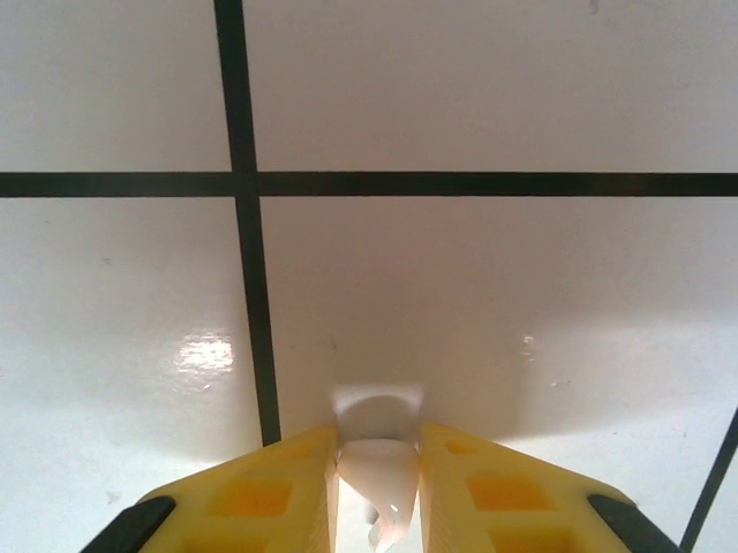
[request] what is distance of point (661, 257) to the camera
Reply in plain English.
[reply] Seen from the camera, point (661, 257) lies at a depth of 8.0 centimetres.
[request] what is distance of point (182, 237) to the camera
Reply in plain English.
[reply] Seen from the camera, point (182, 237) lies at a depth of 7.5 centimetres.
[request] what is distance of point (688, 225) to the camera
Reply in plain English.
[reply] Seen from the camera, point (688, 225) lies at a depth of 7.8 centimetres.
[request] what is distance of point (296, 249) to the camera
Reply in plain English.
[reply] Seen from the camera, point (296, 249) lies at a depth of 7.7 centimetres.
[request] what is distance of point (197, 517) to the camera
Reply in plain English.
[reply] Seen from the camera, point (197, 517) lies at a depth of 5.9 centimetres.
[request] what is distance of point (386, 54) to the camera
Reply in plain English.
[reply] Seen from the camera, point (386, 54) lies at a depth of 6.5 centimetres.
